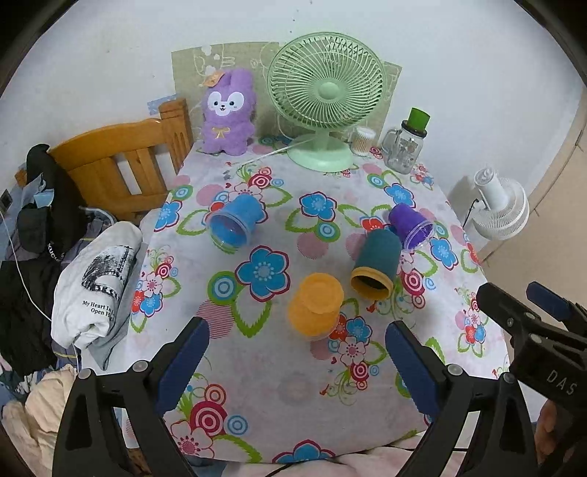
Which would the camera see as farther away: the purple plush toy located at (227, 103) or the blue cup located at (237, 211)?

The purple plush toy

What is the maximum extent of the blue cup located at (237, 211)?

9.5 centimetres

